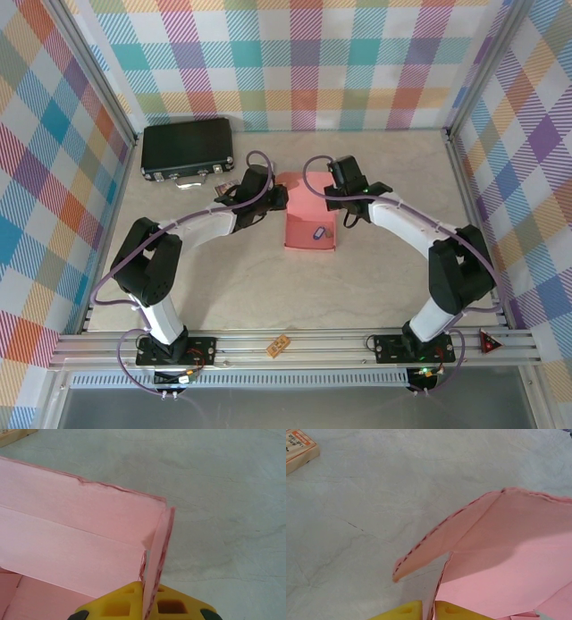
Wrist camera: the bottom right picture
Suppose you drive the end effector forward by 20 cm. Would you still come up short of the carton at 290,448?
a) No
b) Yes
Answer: a)
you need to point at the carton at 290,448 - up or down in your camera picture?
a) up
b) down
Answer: a)
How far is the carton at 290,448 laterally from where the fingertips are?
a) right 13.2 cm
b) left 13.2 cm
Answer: b)
